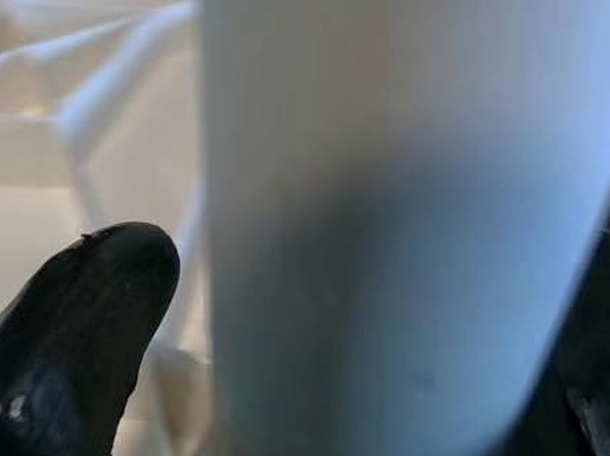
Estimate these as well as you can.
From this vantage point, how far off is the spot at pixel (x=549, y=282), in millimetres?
62 millimetres

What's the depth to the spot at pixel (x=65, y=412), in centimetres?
6.4 centimetres

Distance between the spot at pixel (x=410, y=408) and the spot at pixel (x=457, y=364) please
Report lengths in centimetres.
0.7 centimetres

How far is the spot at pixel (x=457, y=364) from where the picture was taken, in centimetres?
6.2 centimetres

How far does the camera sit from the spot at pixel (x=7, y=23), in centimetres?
33.9 centimetres

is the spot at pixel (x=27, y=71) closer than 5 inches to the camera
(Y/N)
N

